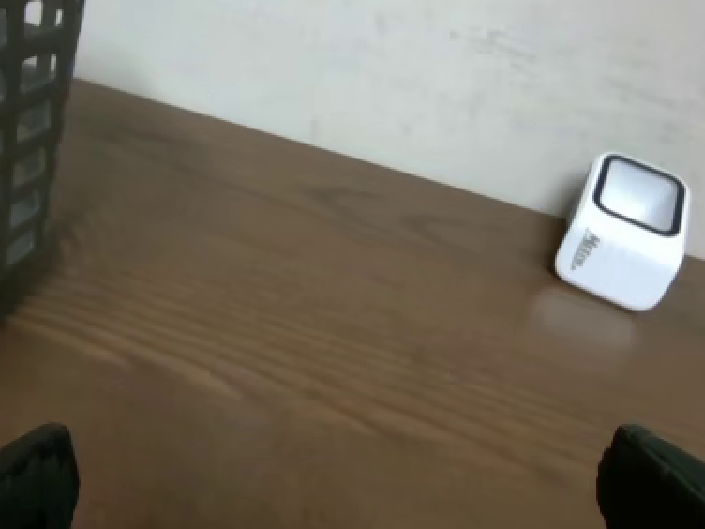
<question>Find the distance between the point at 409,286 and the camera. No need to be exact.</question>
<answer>45 cm.</answer>
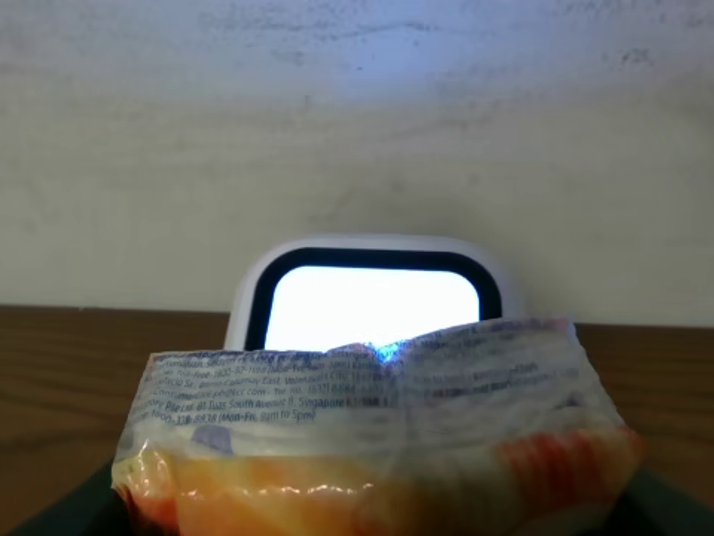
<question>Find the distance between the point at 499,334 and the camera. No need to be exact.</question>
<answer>7 cm.</answer>
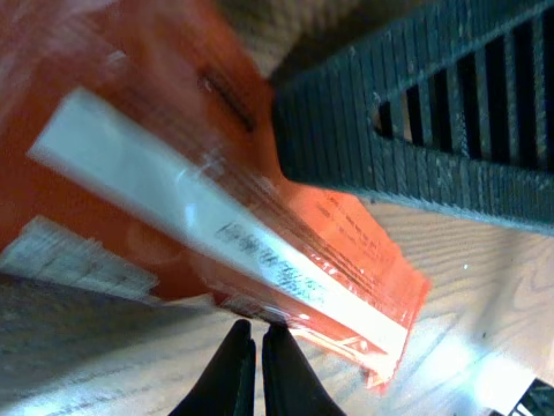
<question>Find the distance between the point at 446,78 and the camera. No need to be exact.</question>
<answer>7 cm.</answer>
